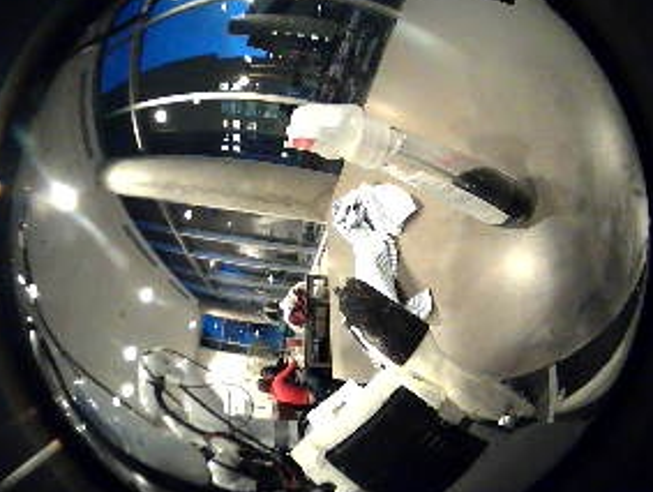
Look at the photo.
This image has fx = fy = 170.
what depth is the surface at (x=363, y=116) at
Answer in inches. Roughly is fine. 3 inches.
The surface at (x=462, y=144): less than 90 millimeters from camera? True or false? False.
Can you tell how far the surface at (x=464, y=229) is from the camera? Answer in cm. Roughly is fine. 20 centimeters.
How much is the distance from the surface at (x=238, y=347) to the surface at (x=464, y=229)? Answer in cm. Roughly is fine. 797 centimeters.
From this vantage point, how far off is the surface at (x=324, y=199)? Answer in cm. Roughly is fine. 198 centimeters.
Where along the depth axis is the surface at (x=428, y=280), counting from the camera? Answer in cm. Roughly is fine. 26 centimeters.
